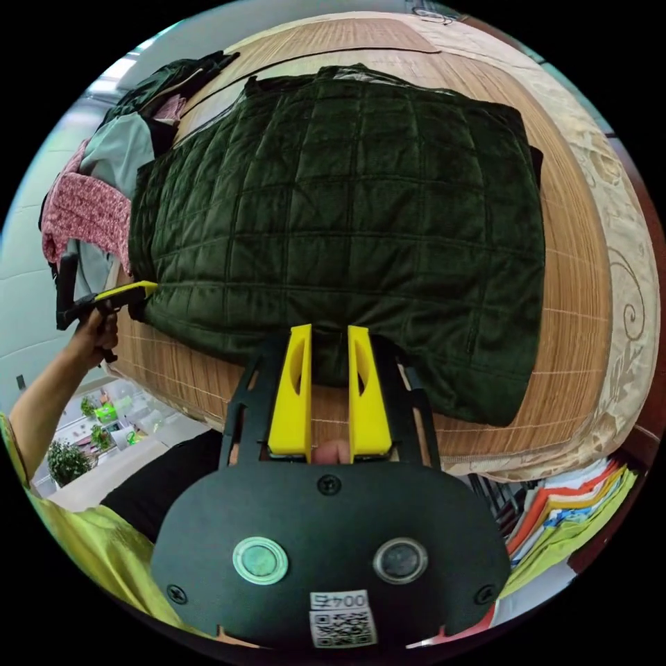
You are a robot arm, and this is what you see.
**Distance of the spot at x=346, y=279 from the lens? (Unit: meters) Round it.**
approximately 0.13 meters

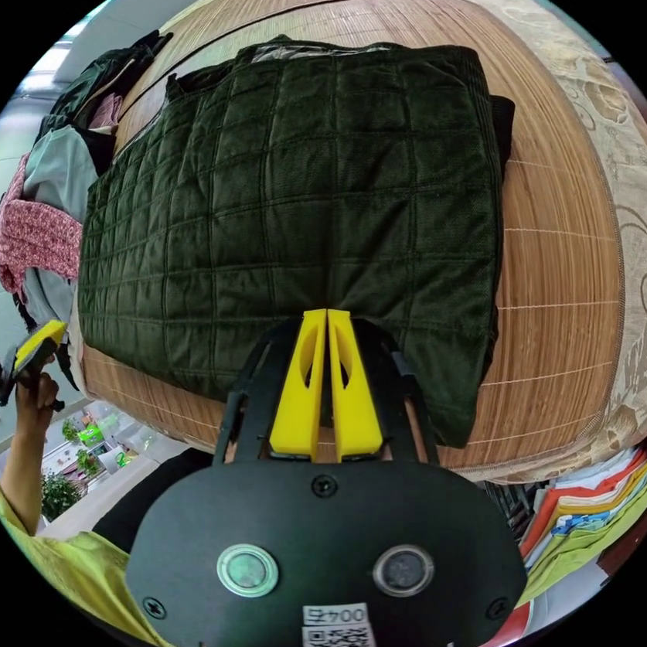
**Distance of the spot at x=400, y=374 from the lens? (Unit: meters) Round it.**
approximately 0.08 meters

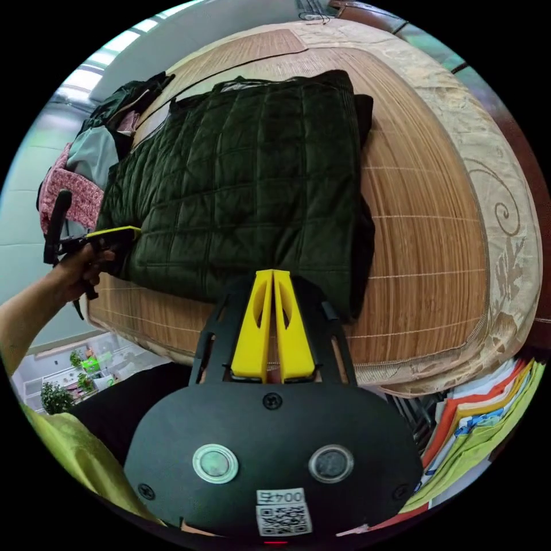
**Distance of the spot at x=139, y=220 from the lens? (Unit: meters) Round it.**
approximately 0.19 meters

